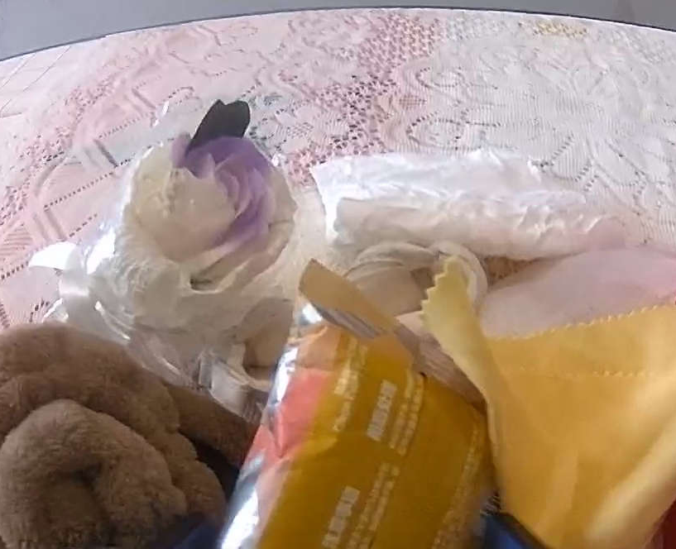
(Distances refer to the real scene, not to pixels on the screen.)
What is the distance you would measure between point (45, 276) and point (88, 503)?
20.9cm

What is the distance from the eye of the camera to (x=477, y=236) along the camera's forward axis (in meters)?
0.22

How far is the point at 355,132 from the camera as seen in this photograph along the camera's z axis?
0.37m

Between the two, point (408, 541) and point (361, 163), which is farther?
point (361, 163)

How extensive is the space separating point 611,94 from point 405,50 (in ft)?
0.51

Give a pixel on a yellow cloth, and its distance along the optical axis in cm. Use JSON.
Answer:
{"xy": [601, 417], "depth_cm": 15.7}

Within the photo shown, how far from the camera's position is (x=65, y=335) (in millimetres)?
156

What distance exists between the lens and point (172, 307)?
18.4cm

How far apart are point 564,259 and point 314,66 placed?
0.911 ft

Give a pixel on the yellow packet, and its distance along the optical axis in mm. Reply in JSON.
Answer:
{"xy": [353, 517], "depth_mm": 126}

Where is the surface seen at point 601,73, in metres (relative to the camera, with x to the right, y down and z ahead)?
(0.191, -0.155, 0.414)

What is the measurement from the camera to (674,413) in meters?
0.14

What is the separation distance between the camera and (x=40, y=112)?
460 mm

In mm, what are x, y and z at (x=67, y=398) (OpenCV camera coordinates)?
(-68, 29, 143)

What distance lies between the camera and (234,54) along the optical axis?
18.95 inches

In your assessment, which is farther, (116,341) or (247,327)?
(247,327)

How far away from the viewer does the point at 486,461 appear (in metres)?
0.13

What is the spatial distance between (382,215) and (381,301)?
0.106ft

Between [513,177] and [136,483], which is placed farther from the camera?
[513,177]
